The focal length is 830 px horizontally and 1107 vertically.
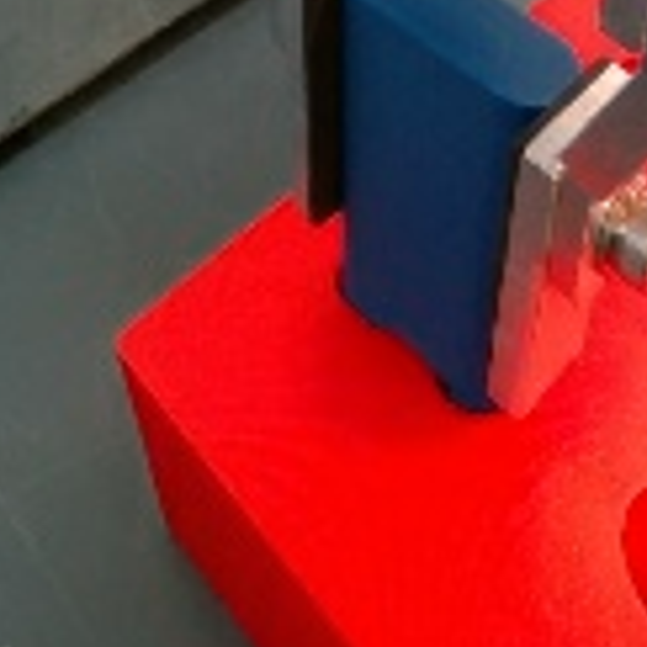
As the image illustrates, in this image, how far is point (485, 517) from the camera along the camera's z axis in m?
0.141

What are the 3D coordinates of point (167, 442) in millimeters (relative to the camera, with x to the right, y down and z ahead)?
(-31, 18, 167)

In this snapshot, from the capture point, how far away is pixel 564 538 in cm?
13.7

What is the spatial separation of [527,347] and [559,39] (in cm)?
3.4

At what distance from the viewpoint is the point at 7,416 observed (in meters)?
0.227

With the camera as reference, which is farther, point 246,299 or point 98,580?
point 98,580

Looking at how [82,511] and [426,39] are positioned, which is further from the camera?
[82,511]

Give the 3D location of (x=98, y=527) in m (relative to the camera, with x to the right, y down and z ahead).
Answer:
(-0.055, 0.038, 0.205)

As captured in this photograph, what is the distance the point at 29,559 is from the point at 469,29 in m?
0.143

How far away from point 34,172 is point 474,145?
20.0 cm

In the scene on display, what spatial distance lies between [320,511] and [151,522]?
0.244ft

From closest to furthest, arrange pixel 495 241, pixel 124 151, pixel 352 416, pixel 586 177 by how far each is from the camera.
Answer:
pixel 586 177
pixel 495 241
pixel 352 416
pixel 124 151

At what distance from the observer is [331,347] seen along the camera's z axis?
0.164 m

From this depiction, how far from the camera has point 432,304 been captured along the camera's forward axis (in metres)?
0.143

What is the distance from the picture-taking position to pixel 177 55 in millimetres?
313

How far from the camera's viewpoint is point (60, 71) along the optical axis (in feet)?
0.959

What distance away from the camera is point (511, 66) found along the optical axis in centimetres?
11.7

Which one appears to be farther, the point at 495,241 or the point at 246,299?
the point at 246,299

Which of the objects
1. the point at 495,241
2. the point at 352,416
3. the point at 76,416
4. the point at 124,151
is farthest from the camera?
the point at 124,151

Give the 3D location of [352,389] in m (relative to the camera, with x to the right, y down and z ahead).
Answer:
(0.006, 0.010, 0.158)

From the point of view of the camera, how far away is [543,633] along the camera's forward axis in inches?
5.05

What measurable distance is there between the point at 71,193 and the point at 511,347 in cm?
18.7

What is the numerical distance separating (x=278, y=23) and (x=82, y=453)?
0.117 metres
